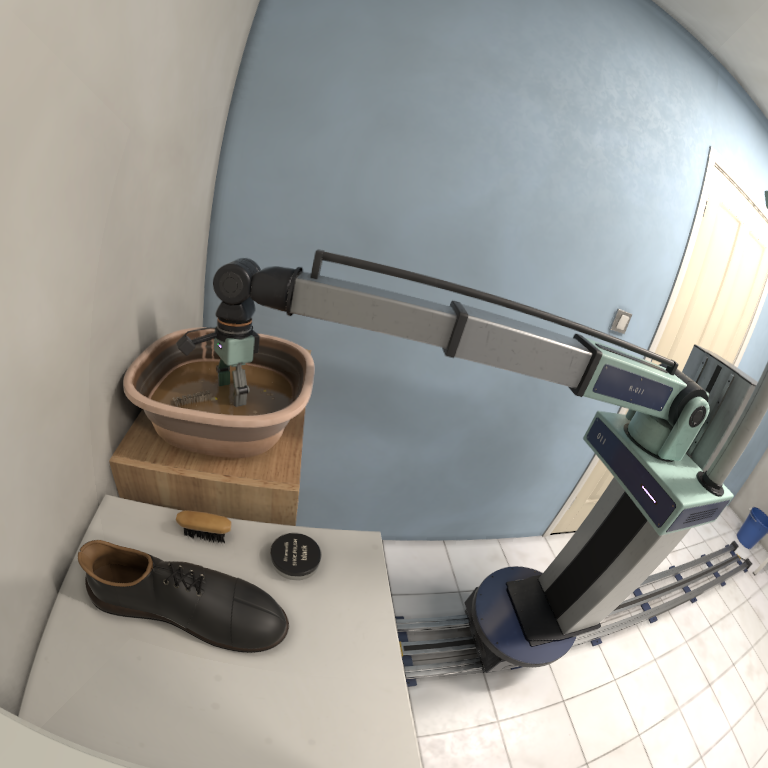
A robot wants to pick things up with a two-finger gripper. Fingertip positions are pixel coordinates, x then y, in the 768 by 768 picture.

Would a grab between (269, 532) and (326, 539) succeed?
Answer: No

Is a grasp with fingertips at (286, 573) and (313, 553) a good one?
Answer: No

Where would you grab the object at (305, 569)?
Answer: [[265, 555], [325, 562]]

